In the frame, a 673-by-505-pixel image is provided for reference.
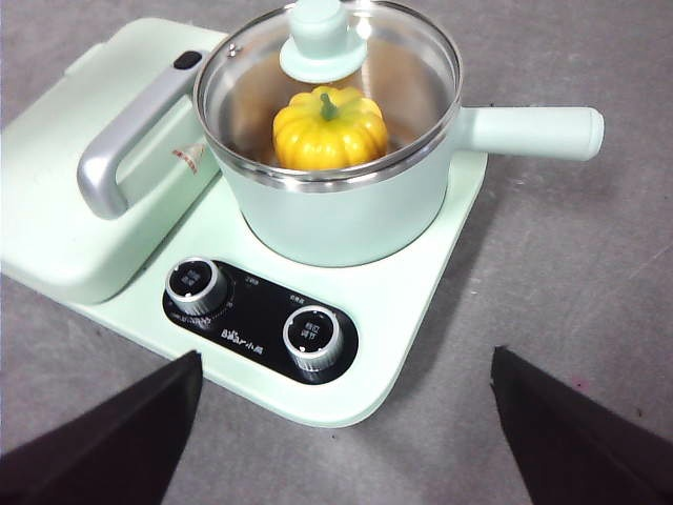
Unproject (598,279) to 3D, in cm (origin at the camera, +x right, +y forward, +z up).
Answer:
(18.7, 35.0, -2.1)

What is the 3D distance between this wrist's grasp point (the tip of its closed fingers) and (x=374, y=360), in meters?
0.158

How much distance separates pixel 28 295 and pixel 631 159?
1.695 ft

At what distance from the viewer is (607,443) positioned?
7.7 centimetres

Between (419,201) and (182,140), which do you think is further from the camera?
(182,140)

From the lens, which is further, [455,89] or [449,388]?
[449,388]

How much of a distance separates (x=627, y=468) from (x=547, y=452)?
2.4 centimetres

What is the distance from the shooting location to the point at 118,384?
0.342 meters

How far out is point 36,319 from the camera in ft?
1.239

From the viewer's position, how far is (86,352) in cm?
35.8

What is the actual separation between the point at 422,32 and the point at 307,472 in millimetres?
281

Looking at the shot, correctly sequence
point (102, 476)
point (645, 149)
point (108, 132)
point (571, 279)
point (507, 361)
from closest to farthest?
point (102, 476)
point (507, 361)
point (108, 132)
point (571, 279)
point (645, 149)

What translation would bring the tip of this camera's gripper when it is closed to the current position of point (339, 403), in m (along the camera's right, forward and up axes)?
(-0.004, 0.141, -0.055)

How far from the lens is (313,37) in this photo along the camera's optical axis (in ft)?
0.812

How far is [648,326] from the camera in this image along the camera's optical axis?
0.327m

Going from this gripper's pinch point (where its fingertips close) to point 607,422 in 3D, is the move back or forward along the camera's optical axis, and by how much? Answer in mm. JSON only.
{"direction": "back", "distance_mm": 40}

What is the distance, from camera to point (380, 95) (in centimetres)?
32.2

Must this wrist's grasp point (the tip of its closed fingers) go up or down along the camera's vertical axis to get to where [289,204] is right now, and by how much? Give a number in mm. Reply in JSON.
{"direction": "up", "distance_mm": 55}

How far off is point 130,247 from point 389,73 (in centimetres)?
20.4

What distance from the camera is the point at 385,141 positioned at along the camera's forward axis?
0.322 metres

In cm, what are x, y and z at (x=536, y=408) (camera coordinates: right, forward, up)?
(3.9, 9.6, -3.2)

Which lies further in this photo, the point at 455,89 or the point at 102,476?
the point at 455,89

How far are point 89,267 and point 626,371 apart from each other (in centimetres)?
34.9

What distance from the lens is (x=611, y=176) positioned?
0.399m

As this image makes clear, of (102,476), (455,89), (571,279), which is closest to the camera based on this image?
(102,476)

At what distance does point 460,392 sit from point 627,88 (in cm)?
34.1

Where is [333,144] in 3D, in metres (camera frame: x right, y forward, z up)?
(-0.007, 0.306, 0.069)
